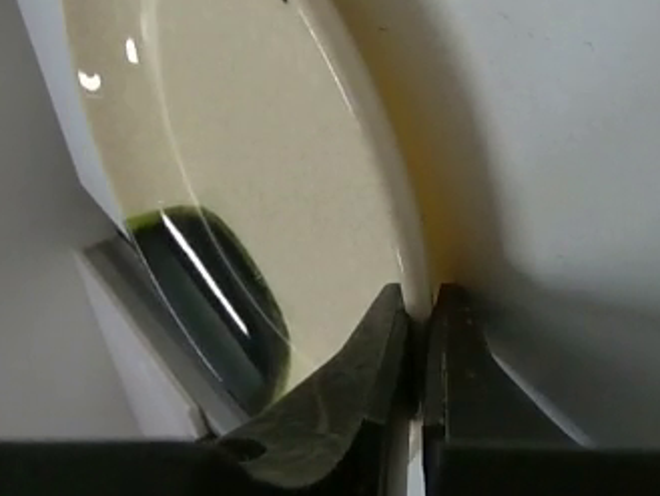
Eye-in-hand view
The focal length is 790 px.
[request] Does the spot at pixel (11, 153) fall at a range of less than 120 cm from the camera? True or false?
[reply] True
[request] Does the spot at pixel (502, 302) fall at a range of less than 20 cm from the camera? True or false?
[reply] True
[request] Does the spot at pixel (414, 17) fall at a range of less than 30 cm from the camera? True or false?
[reply] True
[request] Does the spot at pixel (25, 448) fall at a range of less than 6.5 cm from the camera? True or false?
[reply] True
[request] Does the spot at pixel (221, 151) fall at a range of less than 9 cm from the camera? True or false?
[reply] False
[request] Does the spot at pixel (412, 268) fall at a range of less than 20 cm from the camera? True or false?
[reply] True
[request] So how far away from us is the spot at pixel (580, 344) in this picture, in centimeters? No need to be exact. Just the number.
[reply] 12
[request] What's the length of the vector from the spot at pixel (11, 153) to the spot at pixel (412, 268), in centimeters? No need to be exact. Just the number.
[reply] 43
